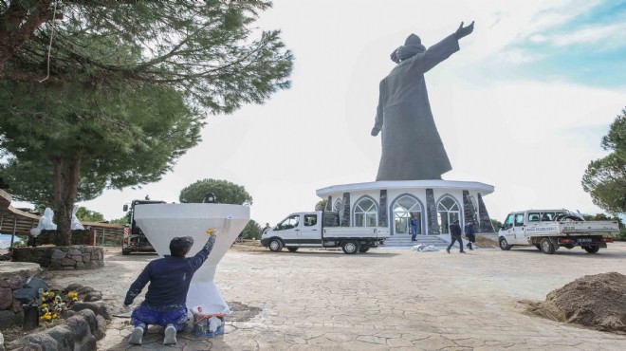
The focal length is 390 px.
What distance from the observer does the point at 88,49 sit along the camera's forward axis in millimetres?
4766

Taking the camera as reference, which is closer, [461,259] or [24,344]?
[24,344]

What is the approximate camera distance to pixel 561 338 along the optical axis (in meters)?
3.88

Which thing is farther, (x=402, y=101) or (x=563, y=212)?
(x=402, y=101)

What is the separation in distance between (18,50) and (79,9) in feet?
3.25

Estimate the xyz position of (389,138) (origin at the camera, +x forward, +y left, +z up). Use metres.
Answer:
(29.03, -5.65, 2.70)

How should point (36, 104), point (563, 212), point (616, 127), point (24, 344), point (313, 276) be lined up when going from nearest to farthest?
point (24, 344), point (36, 104), point (313, 276), point (563, 212), point (616, 127)

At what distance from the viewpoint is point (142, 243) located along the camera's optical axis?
15.3m

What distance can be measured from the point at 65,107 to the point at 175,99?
5.85 ft

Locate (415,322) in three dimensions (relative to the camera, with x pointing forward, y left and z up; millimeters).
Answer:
(4406, -1155, -1645)

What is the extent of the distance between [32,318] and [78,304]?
0.40m

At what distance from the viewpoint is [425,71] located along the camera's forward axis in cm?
2791

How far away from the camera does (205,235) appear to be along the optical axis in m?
4.30

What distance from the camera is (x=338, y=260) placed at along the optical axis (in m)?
13.0

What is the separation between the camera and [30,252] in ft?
31.4

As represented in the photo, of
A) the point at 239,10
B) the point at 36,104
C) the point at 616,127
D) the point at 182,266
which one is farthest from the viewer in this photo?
the point at 616,127

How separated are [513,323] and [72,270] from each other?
31.5 feet

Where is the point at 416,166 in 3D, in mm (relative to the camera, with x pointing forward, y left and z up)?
(27422, -7256, 629)

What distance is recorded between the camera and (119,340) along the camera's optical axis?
364 cm

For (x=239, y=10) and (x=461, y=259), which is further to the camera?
(x=461, y=259)

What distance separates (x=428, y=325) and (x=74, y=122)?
7117mm

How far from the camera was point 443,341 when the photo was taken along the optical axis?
12.0 feet

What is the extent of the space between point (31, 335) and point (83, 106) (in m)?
3.83
